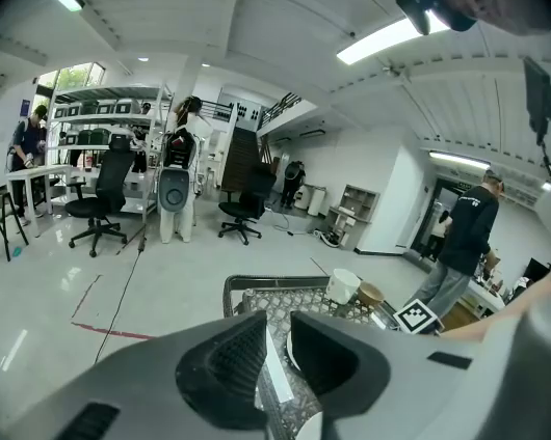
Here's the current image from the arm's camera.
(1) When you look at this photo, can you tell me which of the two, the point at column 398, row 248 or the point at column 253, row 170, is positioned farther away from the camera that took it?
Solution: The farther one is the point at column 398, row 248.
(2) Is the camera closer to the point at column 402, row 207 than to the point at column 322, row 152?
Solution: yes
(3) How much distance separates the camera from the point at column 384, row 224?
Solution: Roughly 3.00 meters.
